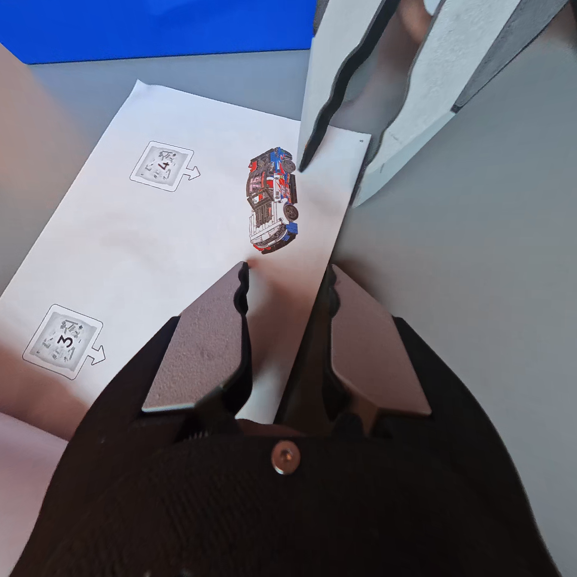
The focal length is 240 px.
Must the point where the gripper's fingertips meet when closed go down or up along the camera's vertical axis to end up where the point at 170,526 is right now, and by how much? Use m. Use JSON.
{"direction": "down", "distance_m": 0.055}

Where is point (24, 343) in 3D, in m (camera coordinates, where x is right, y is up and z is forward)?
(-0.166, -0.034, 0.152)

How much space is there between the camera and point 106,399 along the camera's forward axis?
0.210 ft

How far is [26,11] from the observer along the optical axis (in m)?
0.181

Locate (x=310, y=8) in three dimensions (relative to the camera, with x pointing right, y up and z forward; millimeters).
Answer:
(16, 203, 176)

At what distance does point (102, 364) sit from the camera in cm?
14.4

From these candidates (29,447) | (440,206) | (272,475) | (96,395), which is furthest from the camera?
(440,206)

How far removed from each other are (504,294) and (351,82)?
0.619 ft

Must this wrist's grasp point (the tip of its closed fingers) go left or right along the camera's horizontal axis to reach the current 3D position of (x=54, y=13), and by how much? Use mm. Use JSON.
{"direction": "left", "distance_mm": 176}

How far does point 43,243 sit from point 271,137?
7.08 inches

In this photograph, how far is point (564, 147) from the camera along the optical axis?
0.165m

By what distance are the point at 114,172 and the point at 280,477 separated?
0.224 m

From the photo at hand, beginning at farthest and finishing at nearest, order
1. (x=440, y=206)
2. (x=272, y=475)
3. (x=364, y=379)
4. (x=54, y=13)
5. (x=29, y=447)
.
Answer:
(x=54, y=13) → (x=440, y=206) → (x=29, y=447) → (x=364, y=379) → (x=272, y=475)

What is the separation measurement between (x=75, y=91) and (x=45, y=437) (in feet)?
0.869

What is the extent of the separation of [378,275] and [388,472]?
4.67 inches

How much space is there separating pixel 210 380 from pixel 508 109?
0.261m

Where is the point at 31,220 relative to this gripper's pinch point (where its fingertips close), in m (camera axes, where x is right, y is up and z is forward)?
(-0.189, 0.035, 0.025)

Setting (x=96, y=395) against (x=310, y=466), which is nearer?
(x=310, y=466)

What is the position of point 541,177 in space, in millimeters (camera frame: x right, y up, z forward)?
(168, 74, 160)

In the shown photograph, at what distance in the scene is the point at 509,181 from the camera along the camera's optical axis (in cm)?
16.1

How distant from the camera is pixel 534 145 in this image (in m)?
0.166

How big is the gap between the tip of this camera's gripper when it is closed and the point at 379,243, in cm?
6.1

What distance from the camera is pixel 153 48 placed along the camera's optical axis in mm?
204

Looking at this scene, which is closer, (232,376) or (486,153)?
(232,376)

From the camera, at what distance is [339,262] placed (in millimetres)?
155

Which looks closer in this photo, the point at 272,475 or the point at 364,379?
the point at 272,475

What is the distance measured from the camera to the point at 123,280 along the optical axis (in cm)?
15.8
